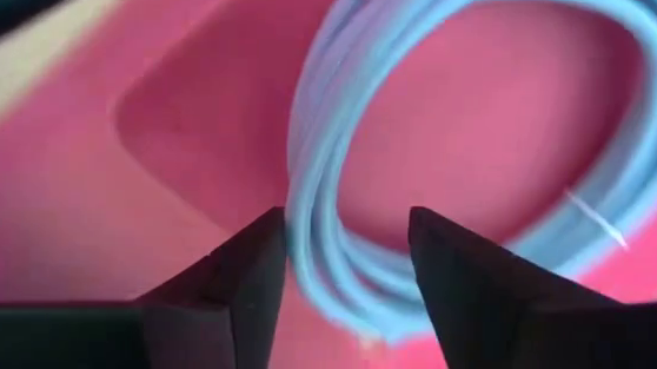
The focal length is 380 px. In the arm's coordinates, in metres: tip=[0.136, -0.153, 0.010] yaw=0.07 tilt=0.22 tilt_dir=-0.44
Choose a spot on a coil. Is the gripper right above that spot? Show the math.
Coil: pixel (331, 169)
Going straight down, the gripper lands at: (346, 218)
Offset right in the picture ~ -0.006 m
Offset up in the picture ~ 0.017 m
Picture right, in the arm's axes = (cos(yaw), sin(yaw)) = (cos(0.07), sin(0.07)) = (0.998, 0.070)
Picture up, in the arm's axes = (-sin(yaw), cos(yaw)) = (-0.070, 0.998)
Move = offset right * picture right + offset up * picture up = -0.006 * (0.998, 0.070) + 0.017 * (-0.070, 0.998) = (-0.007, 0.017) m
Target = tip + move = (0.136, -0.153) + (-0.007, 0.017) = (0.129, -0.136) m
Distance to move = sqrt((-0.007)**2 + 0.017**2) = 0.018 m
Lined up (within 0.02 m)? 0.018 < 0.02, so yes
